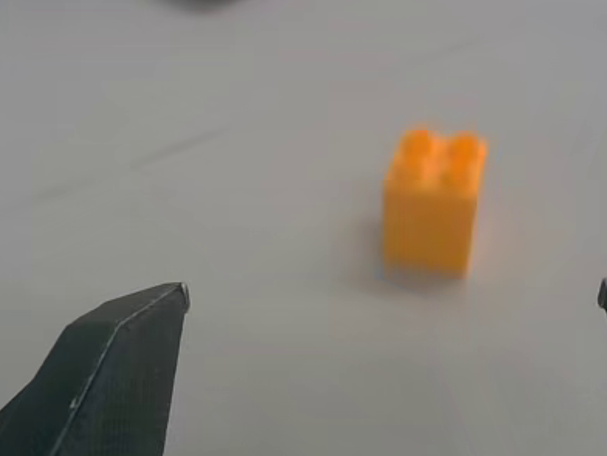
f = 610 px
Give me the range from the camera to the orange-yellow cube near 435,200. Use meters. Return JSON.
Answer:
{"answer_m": 0.177}
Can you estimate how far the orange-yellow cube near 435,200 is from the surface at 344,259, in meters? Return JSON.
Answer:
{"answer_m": 0.037}
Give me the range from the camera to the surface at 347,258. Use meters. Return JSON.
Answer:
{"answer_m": 0.197}
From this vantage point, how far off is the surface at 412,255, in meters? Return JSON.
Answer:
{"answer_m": 0.190}
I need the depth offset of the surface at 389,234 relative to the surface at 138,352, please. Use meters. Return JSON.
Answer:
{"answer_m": 0.112}
